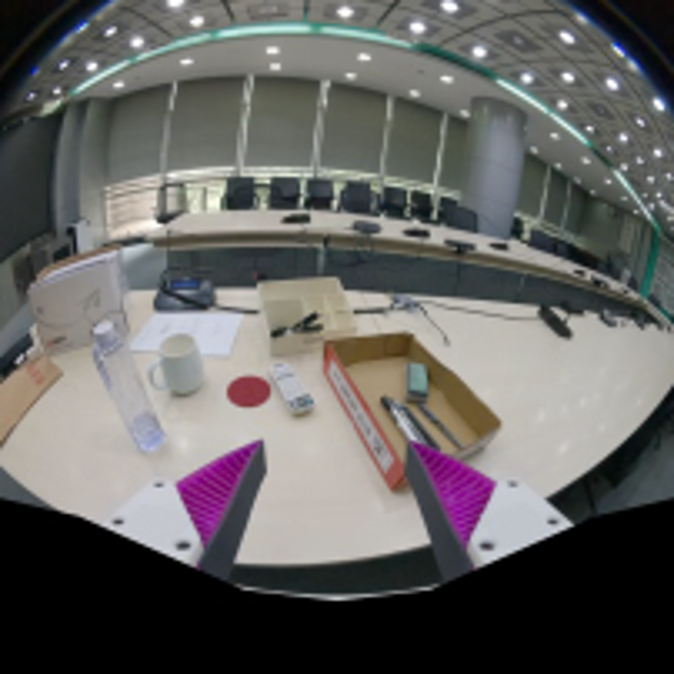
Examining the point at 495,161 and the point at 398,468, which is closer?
the point at 398,468

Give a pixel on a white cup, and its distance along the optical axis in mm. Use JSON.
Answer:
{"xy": [181, 365], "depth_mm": 487}

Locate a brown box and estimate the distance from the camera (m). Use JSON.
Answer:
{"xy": [291, 308], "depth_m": 0.741}

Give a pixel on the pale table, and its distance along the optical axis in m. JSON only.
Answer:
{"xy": [532, 415], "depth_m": 0.573}

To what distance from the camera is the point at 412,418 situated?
0.534 metres

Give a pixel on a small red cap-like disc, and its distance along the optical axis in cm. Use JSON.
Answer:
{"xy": [251, 392], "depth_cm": 56.5}

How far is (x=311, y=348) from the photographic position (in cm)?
70.1

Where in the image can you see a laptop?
(81, 295)

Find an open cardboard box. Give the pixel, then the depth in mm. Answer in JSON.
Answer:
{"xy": [432, 398], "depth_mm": 604}

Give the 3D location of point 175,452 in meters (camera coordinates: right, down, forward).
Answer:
(-0.277, 0.197, 0.414)

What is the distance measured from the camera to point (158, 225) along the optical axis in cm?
417.2

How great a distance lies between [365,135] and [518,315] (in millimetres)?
5278

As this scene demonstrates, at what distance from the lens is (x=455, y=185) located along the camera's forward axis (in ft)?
18.926

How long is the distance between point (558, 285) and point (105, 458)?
4.143 meters

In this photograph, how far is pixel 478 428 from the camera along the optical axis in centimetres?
51.4

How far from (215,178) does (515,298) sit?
491.6cm

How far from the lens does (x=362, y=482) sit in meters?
0.424

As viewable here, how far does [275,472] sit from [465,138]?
7461mm

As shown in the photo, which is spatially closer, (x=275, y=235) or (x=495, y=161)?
(x=275, y=235)

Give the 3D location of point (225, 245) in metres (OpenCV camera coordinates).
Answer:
(-0.756, -0.619, 1.801)

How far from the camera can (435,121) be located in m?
4.781

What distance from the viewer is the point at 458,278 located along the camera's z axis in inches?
87.21

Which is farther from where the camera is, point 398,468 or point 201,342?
point 201,342
